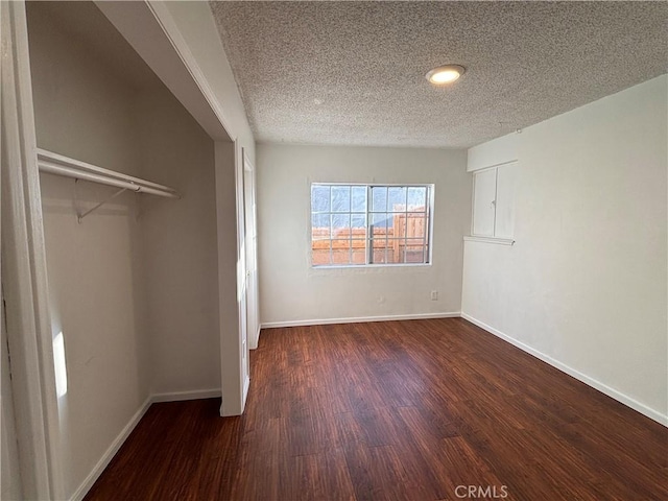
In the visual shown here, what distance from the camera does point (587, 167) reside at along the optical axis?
8.32ft

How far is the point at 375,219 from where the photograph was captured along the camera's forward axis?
4113 mm

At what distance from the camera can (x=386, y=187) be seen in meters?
4.08

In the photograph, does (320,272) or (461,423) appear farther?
(320,272)

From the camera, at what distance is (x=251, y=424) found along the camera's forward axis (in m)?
2.07

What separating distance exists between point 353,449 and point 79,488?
4.60 ft

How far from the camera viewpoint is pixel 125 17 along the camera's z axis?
85cm

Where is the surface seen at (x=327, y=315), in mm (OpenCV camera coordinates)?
(-89, 857, 4020)

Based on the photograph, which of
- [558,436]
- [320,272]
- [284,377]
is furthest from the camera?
[320,272]

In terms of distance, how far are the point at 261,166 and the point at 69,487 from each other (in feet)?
10.3

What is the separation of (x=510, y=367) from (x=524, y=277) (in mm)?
950

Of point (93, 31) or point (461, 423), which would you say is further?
point (461, 423)

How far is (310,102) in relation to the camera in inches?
96.7

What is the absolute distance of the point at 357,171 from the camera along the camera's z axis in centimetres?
392

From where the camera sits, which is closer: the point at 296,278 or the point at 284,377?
the point at 284,377

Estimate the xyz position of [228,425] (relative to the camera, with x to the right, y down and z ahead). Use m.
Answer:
(-0.71, 1.18, 2.06)

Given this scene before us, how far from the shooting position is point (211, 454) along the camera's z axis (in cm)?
180

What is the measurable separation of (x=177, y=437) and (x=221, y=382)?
406 mm

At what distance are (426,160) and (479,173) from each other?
71 cm

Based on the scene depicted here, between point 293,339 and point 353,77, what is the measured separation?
2.69 meters

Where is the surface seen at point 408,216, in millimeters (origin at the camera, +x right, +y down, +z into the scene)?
(1022, -465, 4191)

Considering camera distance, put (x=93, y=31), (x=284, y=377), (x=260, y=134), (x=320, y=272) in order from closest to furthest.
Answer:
(x=93, y=31) < (x=284, y=377) < (x=260, y=134) < (x=320, y=272)

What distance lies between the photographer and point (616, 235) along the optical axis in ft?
7.63
